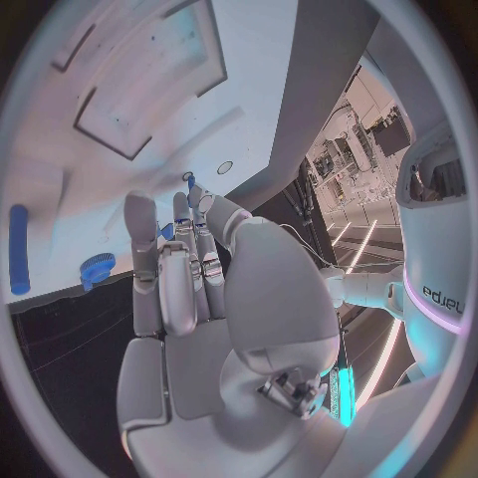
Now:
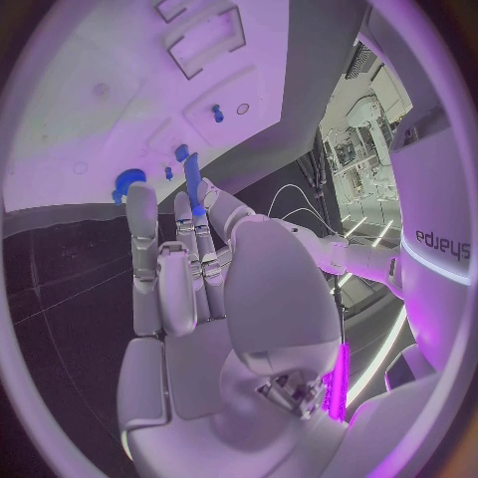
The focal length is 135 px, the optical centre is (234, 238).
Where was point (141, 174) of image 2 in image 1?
[110, 256]
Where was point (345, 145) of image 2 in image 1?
[322, 158]
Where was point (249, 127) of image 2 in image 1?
[233, 181]
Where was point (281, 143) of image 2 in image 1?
[267, 183]
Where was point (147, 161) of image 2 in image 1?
[113, 244]
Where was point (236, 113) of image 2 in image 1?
[216, 173]
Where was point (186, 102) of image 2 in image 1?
[145, 178]
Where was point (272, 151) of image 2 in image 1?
[258, 192]
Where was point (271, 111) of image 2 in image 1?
[259, 158]
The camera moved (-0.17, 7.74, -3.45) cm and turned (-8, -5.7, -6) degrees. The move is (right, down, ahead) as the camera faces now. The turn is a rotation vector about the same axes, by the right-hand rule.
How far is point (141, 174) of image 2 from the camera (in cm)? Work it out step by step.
In image 1: (110, 256)
Lens distortion: too large to triangulate
Estimated depth ≈ 20.1 cm
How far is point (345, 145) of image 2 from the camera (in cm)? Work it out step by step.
In image 1: (322, 158)
Lens distortion: too large to triangulate
Estimated depth ≈ 230.0 cm
